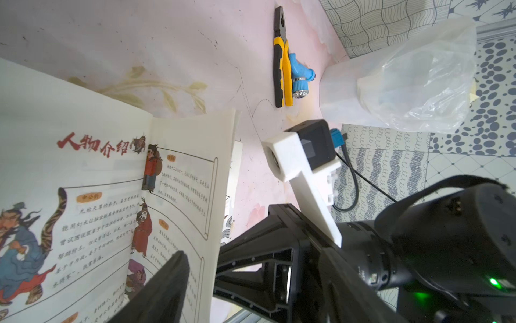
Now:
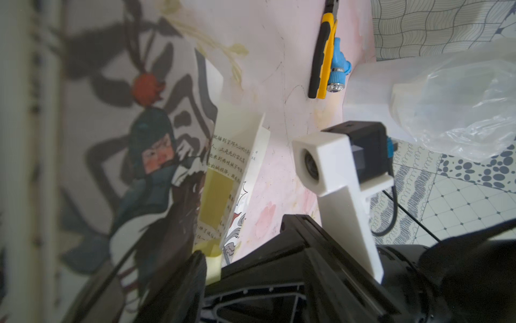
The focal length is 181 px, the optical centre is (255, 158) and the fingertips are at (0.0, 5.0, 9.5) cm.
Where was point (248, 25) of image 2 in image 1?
[203, 66]
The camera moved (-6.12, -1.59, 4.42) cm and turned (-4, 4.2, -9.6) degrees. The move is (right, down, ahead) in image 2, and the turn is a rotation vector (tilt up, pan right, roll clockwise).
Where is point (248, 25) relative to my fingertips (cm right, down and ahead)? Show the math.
Match in image 1: (203, 66)
Lens distortion: small
With the camera's turn undone = (203, 66) rotated by (4, -4.2, 9.6) degrees = (204, 38)
Parallax in x = 204 - 248 = -44 px
Pixels from centre = 204 - 255 = -51 px
Depth = (focal length * move right - pixels from centre * move ahead) / parallax = (181 * (-6.12) - (-51) * 4.42) / (-44) = (-1107.72 - (-225.42)) / (-44) = -882.3 / (-44) = 20.1 cm
Right of the camera: about -0.8 cm
Down from the camera: about -13.8 cm
Offset = (right, down, depth) - fingertips = (-0.8, -13.8, 20.1) - (0.0, 5.0, 9.5) = (-0.8, -18.8, 10.6) cm
Between the fingers? no
